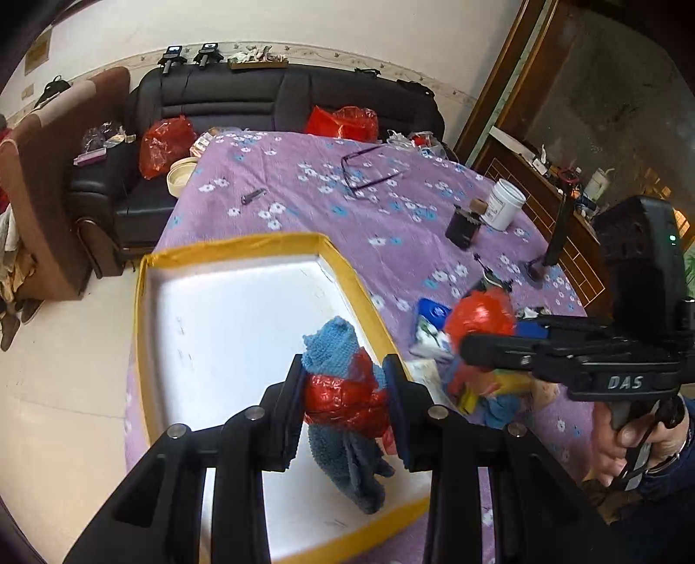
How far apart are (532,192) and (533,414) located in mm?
1230

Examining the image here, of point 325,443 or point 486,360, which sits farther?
point 486,360

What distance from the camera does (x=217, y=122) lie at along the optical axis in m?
1.021

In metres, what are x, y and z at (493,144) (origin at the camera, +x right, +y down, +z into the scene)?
(0.895, -0.904, 1.276)

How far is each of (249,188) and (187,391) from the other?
33.8 cm

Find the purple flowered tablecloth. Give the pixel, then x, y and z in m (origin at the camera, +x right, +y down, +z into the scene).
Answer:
(330,204), at (-0.028, -0.149, 0.437)

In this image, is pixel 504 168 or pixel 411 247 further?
pixel 504 168

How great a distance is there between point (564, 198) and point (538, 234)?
273 millimetres

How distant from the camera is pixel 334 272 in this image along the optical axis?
322 mm

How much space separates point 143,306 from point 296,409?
0.225 meters

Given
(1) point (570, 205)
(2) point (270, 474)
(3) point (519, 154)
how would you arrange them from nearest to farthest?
(2) point (270, 474)
(1) point (570, 205)
(3) point (519, 154)

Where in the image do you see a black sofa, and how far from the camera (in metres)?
(282,100), 1.069 metres

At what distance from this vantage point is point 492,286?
33.8cm

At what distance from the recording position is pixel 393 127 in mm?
1332

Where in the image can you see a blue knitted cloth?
(335, 347)

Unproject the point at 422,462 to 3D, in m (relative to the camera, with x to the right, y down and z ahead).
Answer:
(0.022, 0.050, 0.065)

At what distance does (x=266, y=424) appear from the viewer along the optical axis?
0.238 feet

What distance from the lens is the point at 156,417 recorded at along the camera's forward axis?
169 millimetres

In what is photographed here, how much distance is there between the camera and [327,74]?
3.536 ft

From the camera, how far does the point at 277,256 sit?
0.314 meters

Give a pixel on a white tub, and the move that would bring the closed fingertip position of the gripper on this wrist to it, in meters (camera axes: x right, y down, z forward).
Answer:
(503, 204), offset (0.363, -0.238, 0.389)
